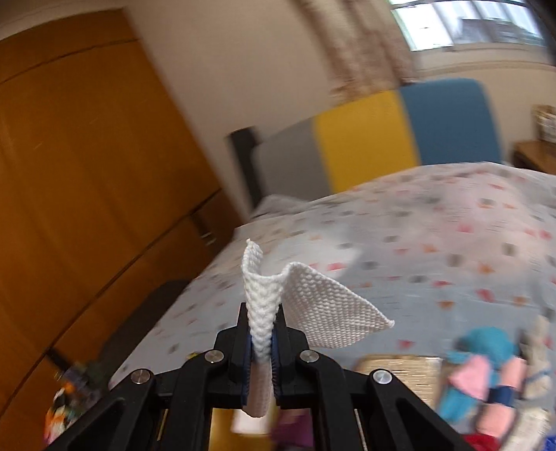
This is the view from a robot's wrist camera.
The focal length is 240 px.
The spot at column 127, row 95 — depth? 1102 millimetres
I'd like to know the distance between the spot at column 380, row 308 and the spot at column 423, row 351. 139 millimetres
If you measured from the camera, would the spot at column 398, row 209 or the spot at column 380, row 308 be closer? the spot at column 380, row 308
